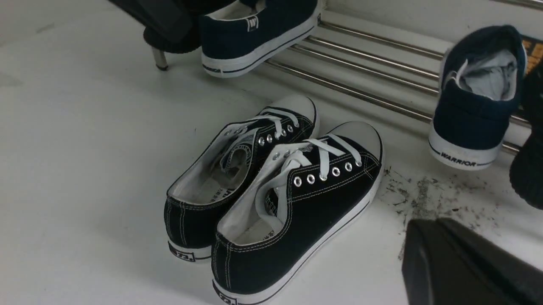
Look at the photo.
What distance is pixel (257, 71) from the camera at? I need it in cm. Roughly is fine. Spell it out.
Sixty-seven centimetres.
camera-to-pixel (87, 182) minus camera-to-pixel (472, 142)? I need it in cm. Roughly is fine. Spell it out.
Ten centimetres.
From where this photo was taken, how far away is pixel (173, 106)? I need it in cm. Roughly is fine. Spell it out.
Fifty-eight centimetres.
